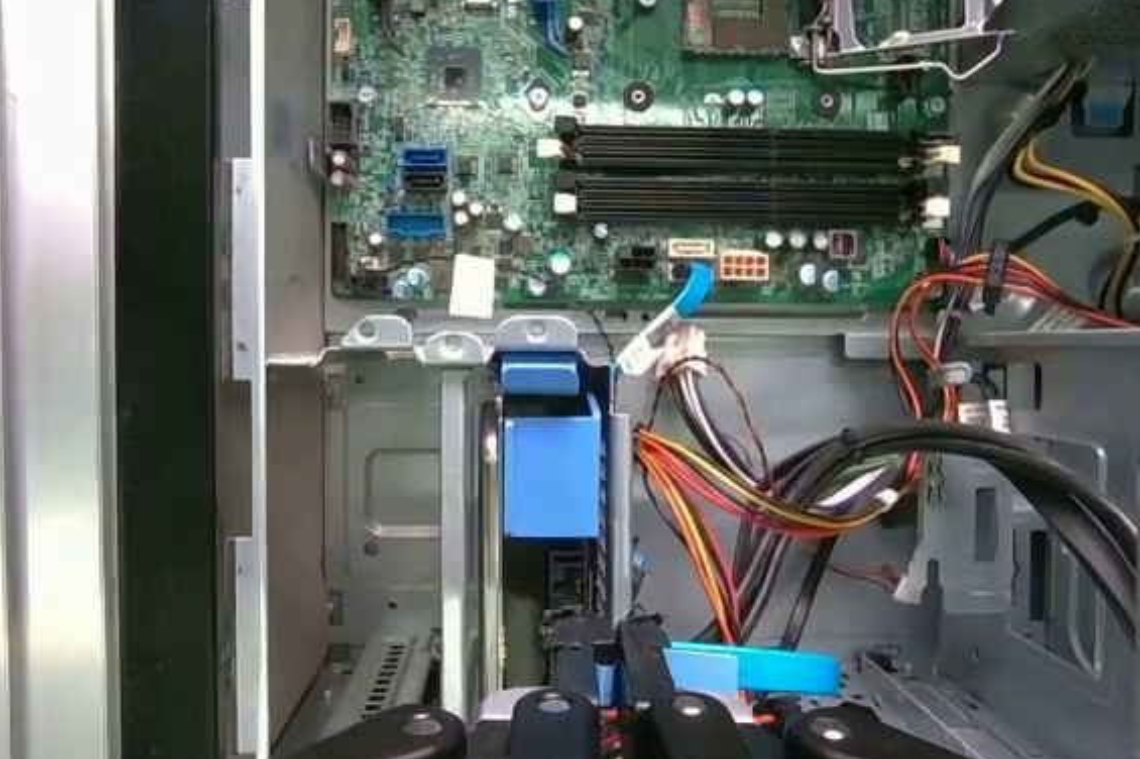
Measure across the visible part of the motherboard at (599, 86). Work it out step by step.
True span ≈ 24.1 cm
Edges: (329, 86), (947, 86)
Apparent span = 947 - 329 = 618 px
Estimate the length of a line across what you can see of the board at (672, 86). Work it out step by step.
True span ≈ 24.0 cm
Edges: (329, 86), (945, 86)
Apparent span = 945 - 329 = 616 px
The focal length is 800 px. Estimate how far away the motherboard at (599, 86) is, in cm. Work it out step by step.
Depth = focal length * true span / apparent span = 800 * 24.1 / 618 = 31.2 cm
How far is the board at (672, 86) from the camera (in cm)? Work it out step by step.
Depth = focal length * true span / apparent span = 800 * 24.0 / 616 = 31.2 cm
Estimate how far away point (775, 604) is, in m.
0.326
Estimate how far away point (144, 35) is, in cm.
15.1
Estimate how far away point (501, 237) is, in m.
0.308
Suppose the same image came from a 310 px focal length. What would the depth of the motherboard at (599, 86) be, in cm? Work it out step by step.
Depth = focal length * true span / apparent span = 310 * 24.1 / 618 = 12.1 cm
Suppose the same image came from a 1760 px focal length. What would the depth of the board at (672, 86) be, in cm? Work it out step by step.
Depth = focal length * true span / apparent span = 1760 * 24.0 / 616 = 68.6 cm
